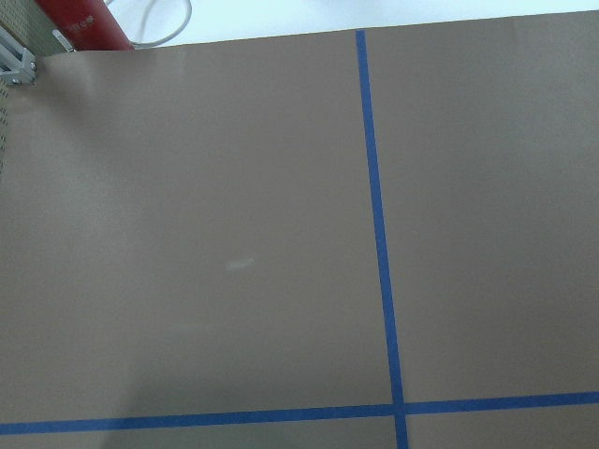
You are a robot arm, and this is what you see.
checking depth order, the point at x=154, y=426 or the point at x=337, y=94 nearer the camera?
That would be the point at x=154, y=426.

